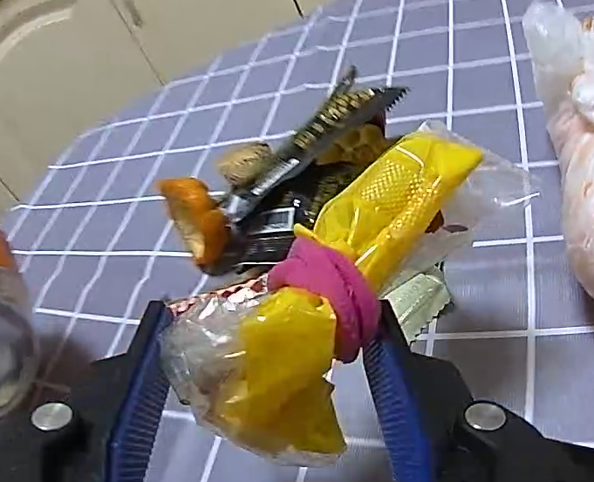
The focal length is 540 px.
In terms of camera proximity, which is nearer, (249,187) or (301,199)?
(301,199)

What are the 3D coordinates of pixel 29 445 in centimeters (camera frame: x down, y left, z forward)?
(3.4, 4.1, 7.3)

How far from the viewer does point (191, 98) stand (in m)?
0.345

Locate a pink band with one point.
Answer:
[335, 298]

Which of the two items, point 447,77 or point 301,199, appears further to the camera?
point 447,77

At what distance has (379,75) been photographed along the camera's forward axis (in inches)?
11.03

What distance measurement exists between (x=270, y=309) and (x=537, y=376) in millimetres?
95

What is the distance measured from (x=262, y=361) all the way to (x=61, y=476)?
0.044 meters

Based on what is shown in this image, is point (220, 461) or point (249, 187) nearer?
point (220, 461)

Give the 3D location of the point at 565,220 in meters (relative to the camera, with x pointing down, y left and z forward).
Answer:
(-0.004, -0.075, 0.138)

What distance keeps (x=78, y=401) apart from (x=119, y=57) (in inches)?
44.90

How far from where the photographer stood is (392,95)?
0.703ft

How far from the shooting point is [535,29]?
16.5cm

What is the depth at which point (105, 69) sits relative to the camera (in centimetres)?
107.8

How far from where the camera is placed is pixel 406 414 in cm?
8.9

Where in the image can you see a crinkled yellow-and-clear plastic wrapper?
[352,236]

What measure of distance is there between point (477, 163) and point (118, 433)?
0.096 meters

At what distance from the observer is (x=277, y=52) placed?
0.342 meters

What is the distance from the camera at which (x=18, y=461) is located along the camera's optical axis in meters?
0.070
